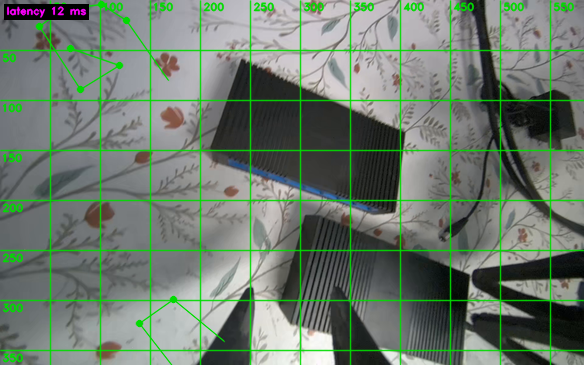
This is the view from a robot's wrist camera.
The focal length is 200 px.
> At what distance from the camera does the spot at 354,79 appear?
Approximately 7.9 inches.
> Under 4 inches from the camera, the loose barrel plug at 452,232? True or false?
False.
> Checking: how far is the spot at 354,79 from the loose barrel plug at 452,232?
Approximately 6.5 inches.
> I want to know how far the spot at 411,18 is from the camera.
Approximately 9.3 inches.
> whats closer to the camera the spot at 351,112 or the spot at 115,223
The spot at 115,223.
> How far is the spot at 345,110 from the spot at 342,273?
Approximately 4.4 inches.
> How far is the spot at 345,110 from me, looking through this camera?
Approximately 6.3 inches.
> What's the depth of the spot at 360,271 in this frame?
Approximately 5.7 inches.
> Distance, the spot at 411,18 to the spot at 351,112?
Approximately 6.8 inches.
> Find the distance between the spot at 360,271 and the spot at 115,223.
Approximately 6.5 inches.
